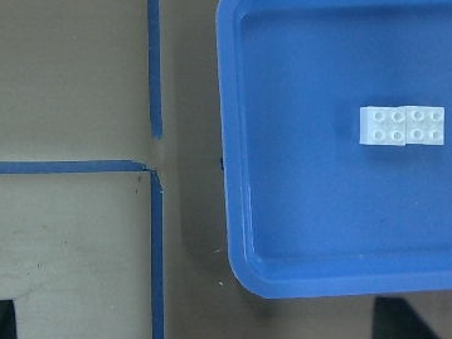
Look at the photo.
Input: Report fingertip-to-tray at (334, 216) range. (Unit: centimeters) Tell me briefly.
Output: 37.6 cm, roughly.
